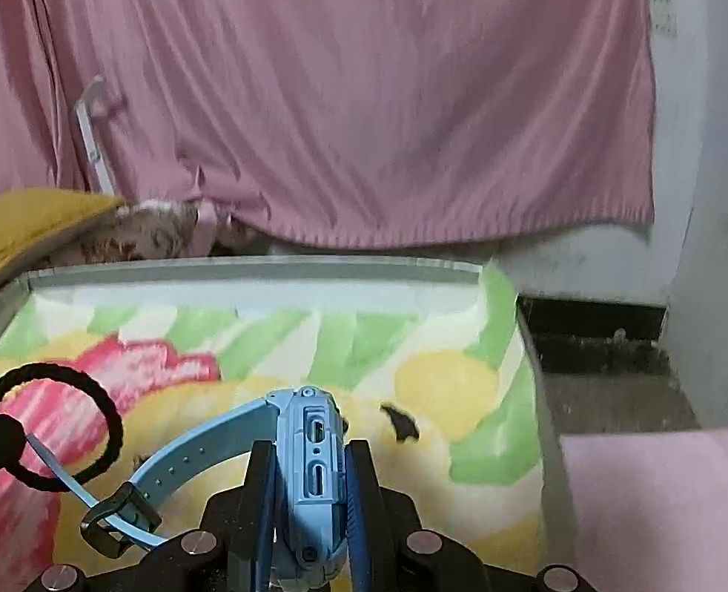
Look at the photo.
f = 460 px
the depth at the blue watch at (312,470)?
Somewhere near 10 cm.
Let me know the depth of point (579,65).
Approximately 93 cm.
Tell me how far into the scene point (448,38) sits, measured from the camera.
About 93 cm from the camera.
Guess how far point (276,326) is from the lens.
It's about 26 cm away.
